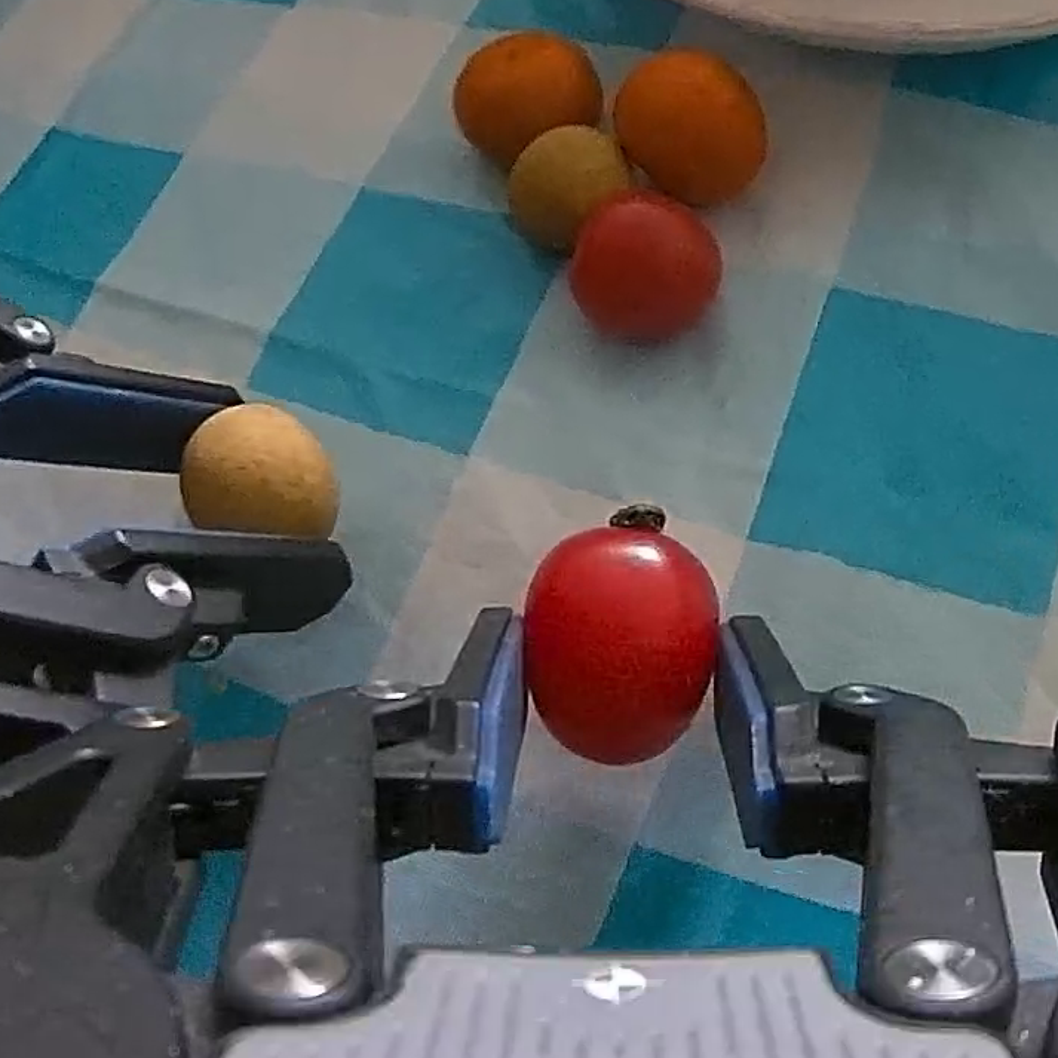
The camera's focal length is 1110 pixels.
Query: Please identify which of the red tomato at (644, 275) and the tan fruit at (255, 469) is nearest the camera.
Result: The tan fruit.
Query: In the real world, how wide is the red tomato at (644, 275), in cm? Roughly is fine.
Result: 3 centimeters wide.
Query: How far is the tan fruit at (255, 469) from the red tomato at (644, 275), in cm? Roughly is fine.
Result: Looks like 8 centimeters.
